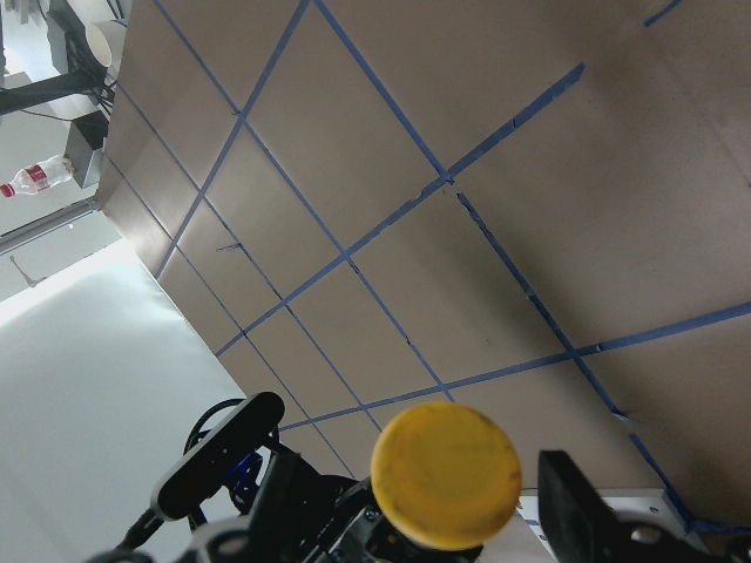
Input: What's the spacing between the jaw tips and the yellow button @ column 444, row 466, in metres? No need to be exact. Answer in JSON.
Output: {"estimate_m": 0.02}
